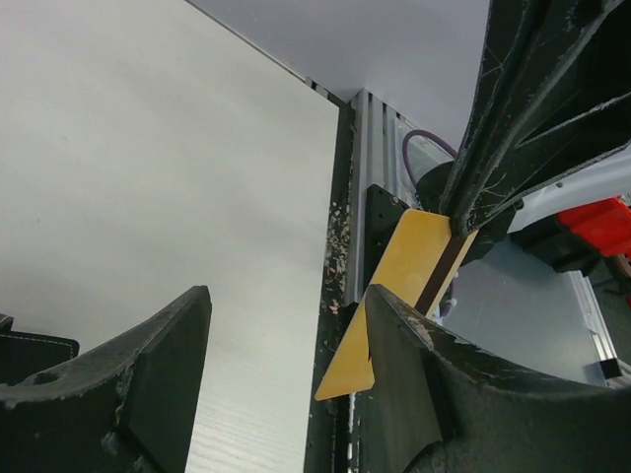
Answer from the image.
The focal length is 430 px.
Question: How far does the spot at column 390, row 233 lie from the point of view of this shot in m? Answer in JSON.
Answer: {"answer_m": 0.504}

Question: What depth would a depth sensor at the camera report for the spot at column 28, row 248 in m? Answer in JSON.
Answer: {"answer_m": 0.265}

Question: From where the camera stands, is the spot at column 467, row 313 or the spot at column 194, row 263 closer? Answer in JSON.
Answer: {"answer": "spot at column 194, row 263"}

